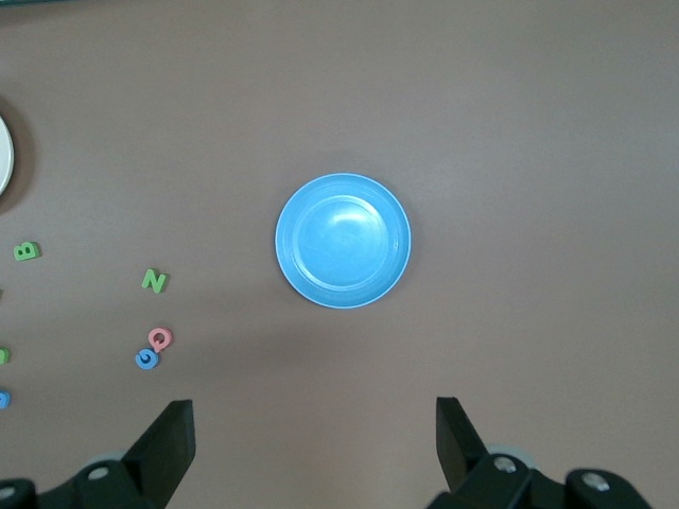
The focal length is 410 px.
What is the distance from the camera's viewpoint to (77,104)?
0.61m

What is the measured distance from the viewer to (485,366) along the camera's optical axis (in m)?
0.63

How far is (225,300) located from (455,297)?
35.2 centimetres

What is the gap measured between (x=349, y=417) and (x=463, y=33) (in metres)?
0.60

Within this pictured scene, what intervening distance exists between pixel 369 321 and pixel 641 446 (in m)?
0.47

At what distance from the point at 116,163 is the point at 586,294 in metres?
0.74

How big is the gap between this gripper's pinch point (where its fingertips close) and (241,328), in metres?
0.49

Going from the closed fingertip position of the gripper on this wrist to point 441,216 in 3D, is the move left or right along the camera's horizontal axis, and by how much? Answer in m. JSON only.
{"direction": "right", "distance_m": 0.160}

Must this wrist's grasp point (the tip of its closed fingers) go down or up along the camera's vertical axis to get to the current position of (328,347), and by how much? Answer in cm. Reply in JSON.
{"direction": "down", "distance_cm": 8.1}

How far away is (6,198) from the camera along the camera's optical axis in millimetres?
622

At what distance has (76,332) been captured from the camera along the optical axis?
635mm

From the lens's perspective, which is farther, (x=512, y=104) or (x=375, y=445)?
(x=375, y=445)

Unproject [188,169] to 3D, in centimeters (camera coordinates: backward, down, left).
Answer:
(-61.5, -13.1, 23.1)

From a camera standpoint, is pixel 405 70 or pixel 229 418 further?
pixel 229 418

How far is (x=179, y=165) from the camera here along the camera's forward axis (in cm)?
61.5

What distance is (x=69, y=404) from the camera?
0.64m

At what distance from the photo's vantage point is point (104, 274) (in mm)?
628

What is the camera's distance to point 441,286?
0.62m

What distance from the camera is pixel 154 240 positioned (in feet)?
2.05

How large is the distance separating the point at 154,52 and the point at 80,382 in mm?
520

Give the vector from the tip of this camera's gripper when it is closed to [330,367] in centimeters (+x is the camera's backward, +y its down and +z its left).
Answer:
(-47.2, 11.3, 0.7)

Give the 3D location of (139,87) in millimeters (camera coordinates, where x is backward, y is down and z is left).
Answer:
(-607, -252, 302)

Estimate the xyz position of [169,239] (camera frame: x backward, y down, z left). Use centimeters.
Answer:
(-62.3, -2.6, 26.3)

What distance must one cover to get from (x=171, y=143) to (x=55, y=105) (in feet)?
0.60
